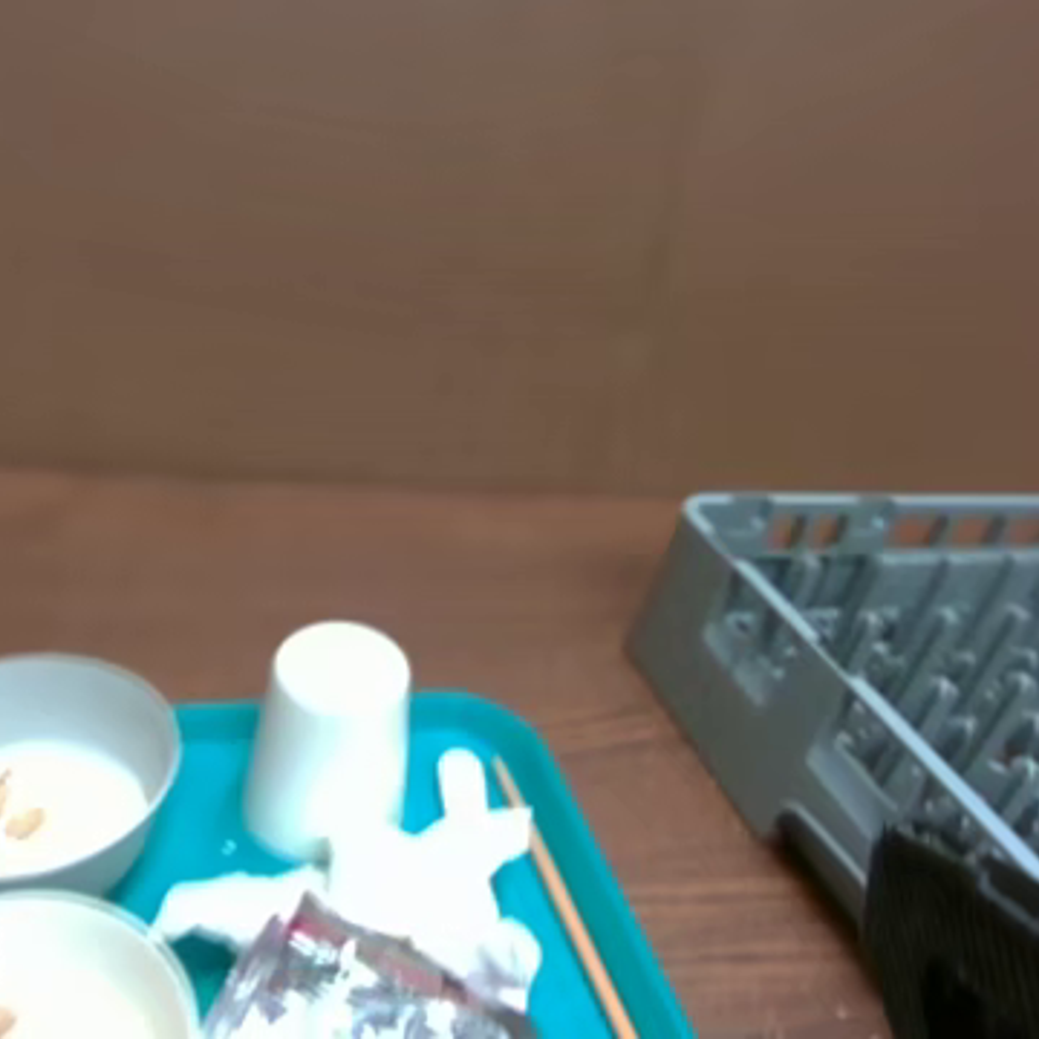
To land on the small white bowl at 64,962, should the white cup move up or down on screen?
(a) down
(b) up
a
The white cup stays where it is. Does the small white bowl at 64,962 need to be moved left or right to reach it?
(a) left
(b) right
b
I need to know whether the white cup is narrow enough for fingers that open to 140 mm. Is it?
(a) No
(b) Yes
b
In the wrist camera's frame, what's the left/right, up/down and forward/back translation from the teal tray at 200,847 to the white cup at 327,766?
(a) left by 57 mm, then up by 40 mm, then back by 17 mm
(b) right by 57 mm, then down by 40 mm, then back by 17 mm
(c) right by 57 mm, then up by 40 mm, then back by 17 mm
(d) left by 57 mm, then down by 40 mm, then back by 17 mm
c
